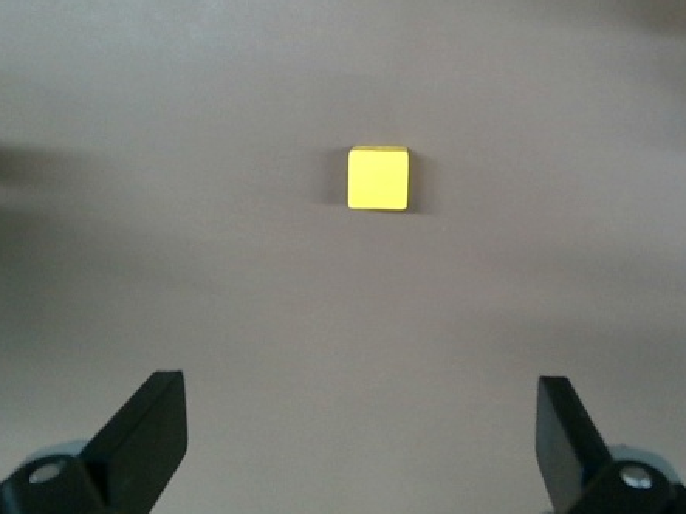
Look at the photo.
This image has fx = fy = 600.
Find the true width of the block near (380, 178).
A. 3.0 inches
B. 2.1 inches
B. 2.1 inches

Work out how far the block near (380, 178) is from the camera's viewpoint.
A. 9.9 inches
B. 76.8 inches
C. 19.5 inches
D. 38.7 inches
C. 19.5 inches

